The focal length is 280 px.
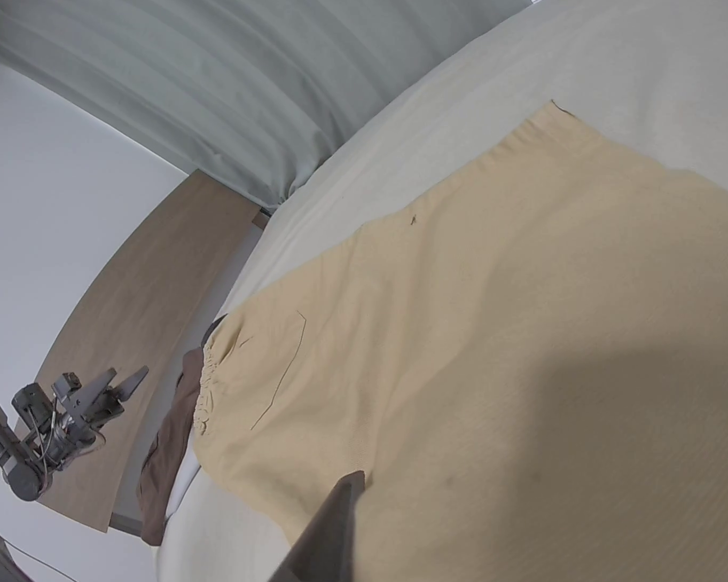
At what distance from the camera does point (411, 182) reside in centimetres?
30.2

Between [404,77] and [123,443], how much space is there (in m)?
1.552

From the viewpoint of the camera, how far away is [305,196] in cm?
90.6

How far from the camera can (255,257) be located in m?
0.979

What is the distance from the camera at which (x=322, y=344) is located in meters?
0.191

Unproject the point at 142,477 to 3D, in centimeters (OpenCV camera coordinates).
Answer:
(-48.3, 37.7, 41.1)

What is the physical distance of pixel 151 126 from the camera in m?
1.045

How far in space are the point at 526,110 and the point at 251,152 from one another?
127.5 cm

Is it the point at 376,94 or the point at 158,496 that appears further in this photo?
the point at 376,94

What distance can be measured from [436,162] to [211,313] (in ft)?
3.379

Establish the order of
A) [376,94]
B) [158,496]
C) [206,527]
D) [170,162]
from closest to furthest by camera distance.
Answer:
[206,527], [158,496], [376,94], [170,162]

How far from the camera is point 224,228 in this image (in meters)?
1.214

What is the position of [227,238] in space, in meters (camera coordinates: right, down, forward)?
(-0.620, -0.252, 1.202)

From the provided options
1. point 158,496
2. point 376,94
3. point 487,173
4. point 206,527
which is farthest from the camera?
point 376,94

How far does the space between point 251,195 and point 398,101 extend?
85.3 centimetres

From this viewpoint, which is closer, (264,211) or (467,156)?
(467,156)

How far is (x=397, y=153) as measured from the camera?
0.411m

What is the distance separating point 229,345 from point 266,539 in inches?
9.00

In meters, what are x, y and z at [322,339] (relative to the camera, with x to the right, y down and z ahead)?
(-0.030, 0.034, 0.195)

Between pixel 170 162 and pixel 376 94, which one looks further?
pixel 170 162

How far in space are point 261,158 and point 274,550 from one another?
1.397 m

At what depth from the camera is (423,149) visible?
1.108ft

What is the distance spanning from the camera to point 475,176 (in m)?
0.180
